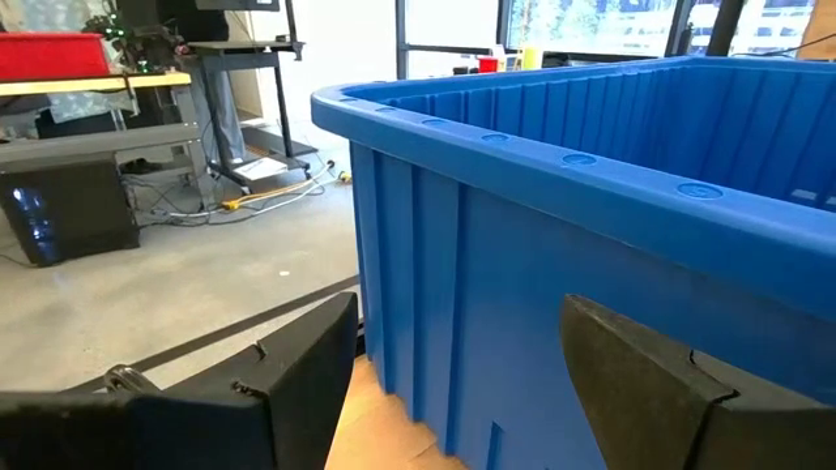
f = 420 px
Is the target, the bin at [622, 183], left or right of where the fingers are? right
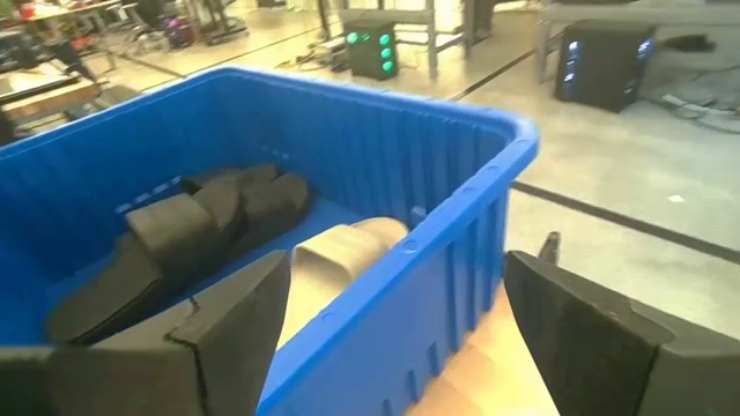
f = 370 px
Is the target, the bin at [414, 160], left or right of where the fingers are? right
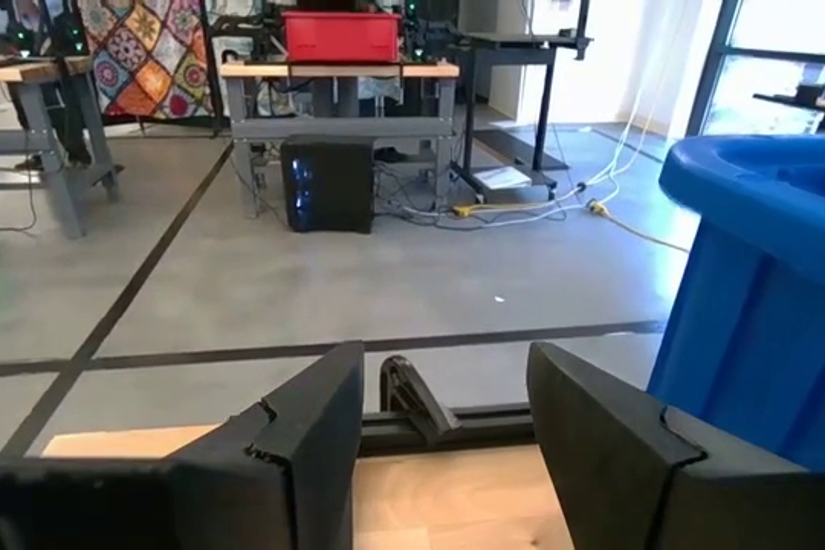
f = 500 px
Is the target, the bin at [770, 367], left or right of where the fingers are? right
